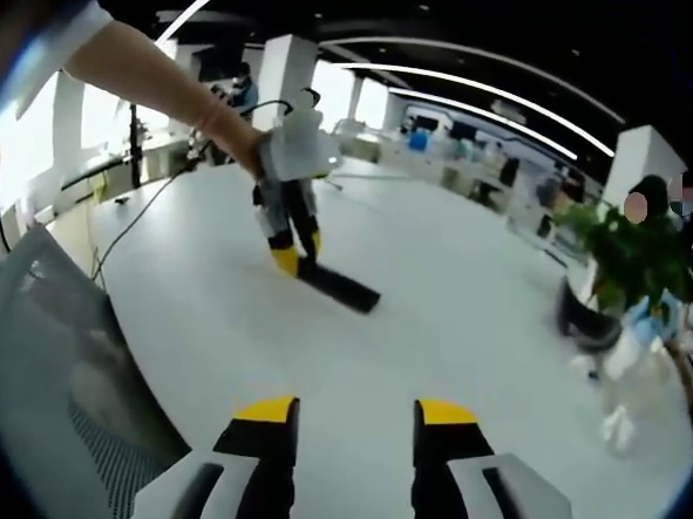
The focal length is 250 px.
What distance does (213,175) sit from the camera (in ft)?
2.287

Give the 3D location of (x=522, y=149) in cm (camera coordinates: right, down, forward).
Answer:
(325.4, -217.1, 348.3)

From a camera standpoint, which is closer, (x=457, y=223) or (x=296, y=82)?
(x=457, y=223)

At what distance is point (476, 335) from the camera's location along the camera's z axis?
0.287 m

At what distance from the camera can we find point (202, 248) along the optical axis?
34.9cm

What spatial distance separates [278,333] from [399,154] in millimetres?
2683

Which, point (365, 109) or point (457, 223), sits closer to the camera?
point (457, 223)

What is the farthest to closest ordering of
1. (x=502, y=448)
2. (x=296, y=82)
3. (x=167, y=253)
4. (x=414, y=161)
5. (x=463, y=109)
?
(x=463, y=109) > (x=296, y=82) > (x=414, y=161) > (x=167, y=253) > (x=502, y=448)

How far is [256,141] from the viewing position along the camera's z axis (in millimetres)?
251

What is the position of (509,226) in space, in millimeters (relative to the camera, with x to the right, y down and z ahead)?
(591, -133, 764)

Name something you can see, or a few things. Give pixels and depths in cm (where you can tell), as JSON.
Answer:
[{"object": "tabletop", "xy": [446, 306], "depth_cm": 33.1}, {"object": "grey mesh chair", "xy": [59, 364]}]

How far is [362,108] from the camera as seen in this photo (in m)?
4.461

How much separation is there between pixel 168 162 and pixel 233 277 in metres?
2.334

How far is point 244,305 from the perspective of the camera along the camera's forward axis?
26.9cm

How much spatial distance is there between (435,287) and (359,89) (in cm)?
523.0

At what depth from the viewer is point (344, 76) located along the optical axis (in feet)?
12.817

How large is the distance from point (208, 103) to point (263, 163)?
10.4 centimetres

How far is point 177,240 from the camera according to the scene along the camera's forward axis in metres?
0.358
